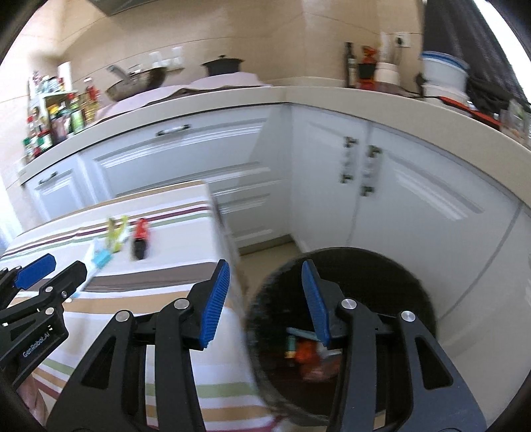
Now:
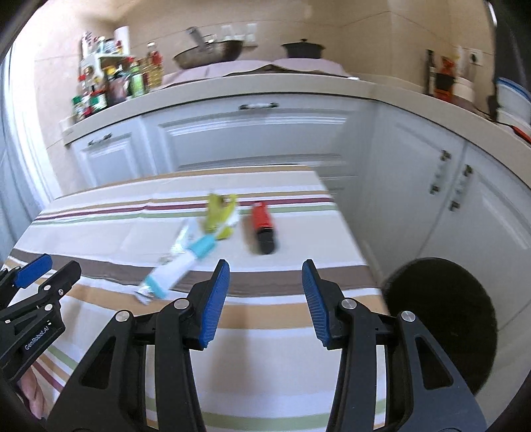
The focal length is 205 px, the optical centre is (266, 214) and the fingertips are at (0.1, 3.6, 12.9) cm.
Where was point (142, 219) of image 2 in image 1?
[73, 244]
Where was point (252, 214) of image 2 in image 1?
[136, 230]
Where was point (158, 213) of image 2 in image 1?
[84, 238]
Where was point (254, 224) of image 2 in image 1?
[134, 237]
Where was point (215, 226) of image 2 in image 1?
[111, 243]
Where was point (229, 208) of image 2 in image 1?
[120, 228]
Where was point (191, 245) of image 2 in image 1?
[94, 258]
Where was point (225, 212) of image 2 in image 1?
[117, 232]
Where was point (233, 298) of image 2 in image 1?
[114, 293]
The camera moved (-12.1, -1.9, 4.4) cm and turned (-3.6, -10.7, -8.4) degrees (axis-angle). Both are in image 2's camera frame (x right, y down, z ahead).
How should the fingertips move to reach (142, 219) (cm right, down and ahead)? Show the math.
Same point in image 1: (73, 244)
Lens distortion: significant, but it mostly cancels in the depth
With the camera's turn undone = (73, 244) rotated by (3.6, 10.7, 8.4) degrees = (134, 206)
Parallax in y = 206 − 219 = -13 px
Pixels from centre = 206 − 214 = -8 px
Depth = (focal length × move down − pixels from centre × move ahead) / parallax = (205 × (-1.9) − (-8) × 4.4) / (-13) = (-389.5 − (-35.2)) / (-13) = -354.3 / (-13) = 27.3 cm
Right of the camera ≈ -19.0 cm
Down from the camera ≈ 0.7 cm
From the fingertips = (right, down, depth) − fingertips = (-19.0, 0.7, 27.3) − (0.1, 3.6, 12.9) = (-19.1, -2.9, 14.4) cm
Between the fingers? no
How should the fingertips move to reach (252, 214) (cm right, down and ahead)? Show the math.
Same point in image 1: (136, 230)
Lens distortion: too large to triangulate
Depth by eye ≈ 23.8 cm
Right of the camera = (x − centre x) × depth / focal length = (252 − 266) × 23.8 / 205 = -1.6 cm
Down from the camera = (y − centre y) × depth / focal length = (214 − 214) × 23.8 / 205 = 0.0 cm
From the fingertips = (right, down, depth) − fingertips = (-1.6, 0.0, 23.8) − (0.1, 3.6, 12.9) = (-1.7, -3.6, 10.9) cm
Between the fingers? no
